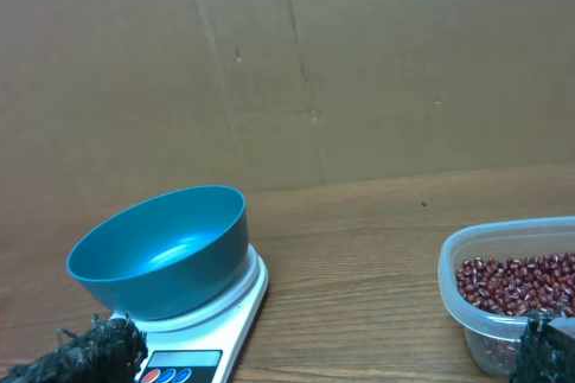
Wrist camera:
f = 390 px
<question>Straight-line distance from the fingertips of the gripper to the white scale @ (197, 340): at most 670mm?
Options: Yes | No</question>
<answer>Yes</answer>
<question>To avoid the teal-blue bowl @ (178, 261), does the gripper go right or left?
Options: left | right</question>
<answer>right</answer>
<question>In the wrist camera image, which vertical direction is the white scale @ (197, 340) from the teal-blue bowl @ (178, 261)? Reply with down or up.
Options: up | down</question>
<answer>down</answer>
